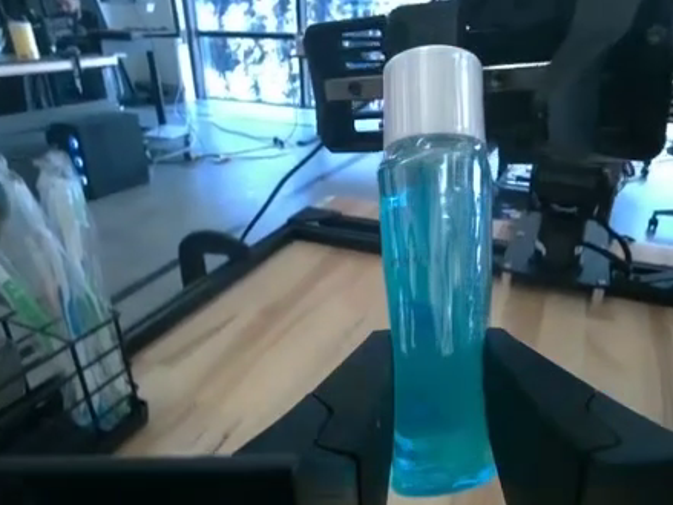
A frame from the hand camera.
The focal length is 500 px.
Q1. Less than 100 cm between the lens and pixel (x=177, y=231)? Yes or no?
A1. No.

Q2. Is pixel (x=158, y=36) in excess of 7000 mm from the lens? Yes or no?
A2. No.

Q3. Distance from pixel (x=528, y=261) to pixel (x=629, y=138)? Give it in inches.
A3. 17.9 in.

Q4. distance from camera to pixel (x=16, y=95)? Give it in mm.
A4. 3110 mm.

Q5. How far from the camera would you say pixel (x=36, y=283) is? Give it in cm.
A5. 32.8 cm.

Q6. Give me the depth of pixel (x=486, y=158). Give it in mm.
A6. 104 mm.

